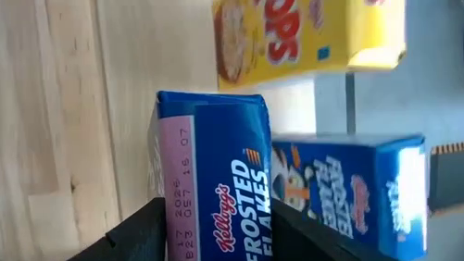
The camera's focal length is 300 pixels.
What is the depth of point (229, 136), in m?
0.09
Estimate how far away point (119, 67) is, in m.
0.21
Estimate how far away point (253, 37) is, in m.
0.20
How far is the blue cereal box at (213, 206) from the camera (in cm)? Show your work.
Actual span ≈ 3.0 cm
Endpoints: (166, 208), (269, 204)
Span in pixels = sqrt((269 - 166)^2 + (208 - 204)^2) = 103 px
Distance = focal length * actual span / span in pixels = 300 * 3.0 / 103 = 8.7 cm
